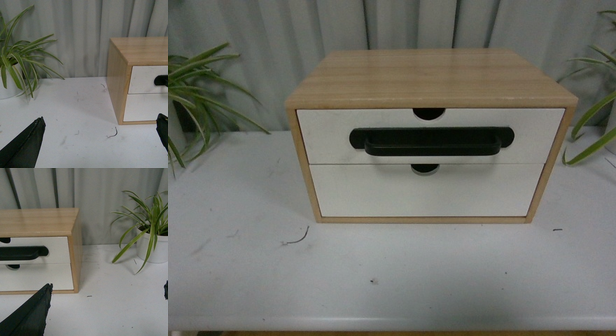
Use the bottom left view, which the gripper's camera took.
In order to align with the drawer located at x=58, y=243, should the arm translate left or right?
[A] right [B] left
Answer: B
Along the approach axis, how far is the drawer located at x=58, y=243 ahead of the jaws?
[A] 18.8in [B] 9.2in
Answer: B
